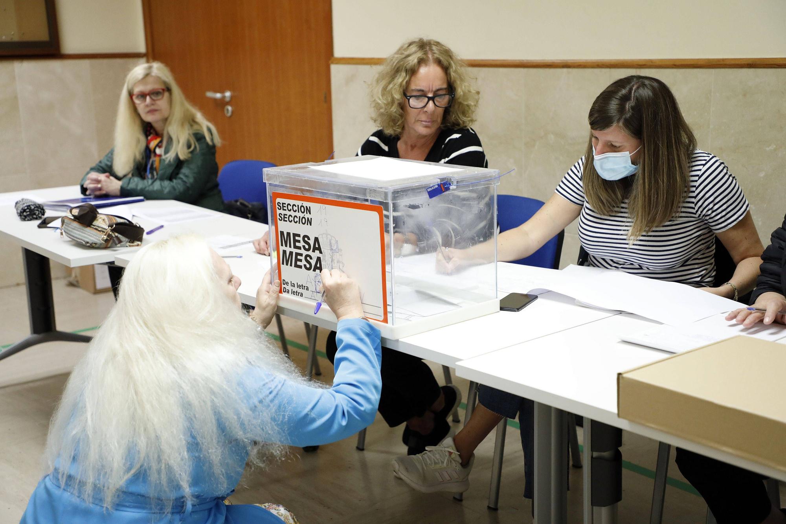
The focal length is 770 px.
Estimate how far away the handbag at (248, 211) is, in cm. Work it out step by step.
Edges: (223, 204), (267, 214)
Physical size across the view ≈ 18.6 cm
Size in the image = √((267 − 223)² + (214 − 204)²) = 45 px
Depth = focal length × physical size / size in the image = 770 × 18.6 / 45 = 318.3 cm
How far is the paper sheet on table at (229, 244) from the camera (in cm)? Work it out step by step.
Edges: (206, 239), (250, 243)
Physical size across the view ≈ 14.2 cm
Size in the image = √((250 − 206)² + (243 − 239)²) = 44 px
Depth = focal length × physical size / size in the image = 770 × 14.2 / 44 = 248.5 cm
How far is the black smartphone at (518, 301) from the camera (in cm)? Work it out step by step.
Edges: (500, 299), (532, 302)
Physical size across the view ≈ 7.6 cm
Size in the image = √((532 − 500)² + (302 − 299)²) = 32 px
Depth = focal length × physical size / size in the image = 770 × 7.6 / 32 = 182.9 cm
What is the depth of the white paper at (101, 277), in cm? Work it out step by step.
Edges: (100, 264), (103, 290)
Physical size across the view ≈ 16.2 cm
Size in the image = √((103 − 100)² + (290 − 264)²) = 26 px
Depth = focal length × physical size / size in the image = 770 × 16.2 / 26 = 479.8 cm
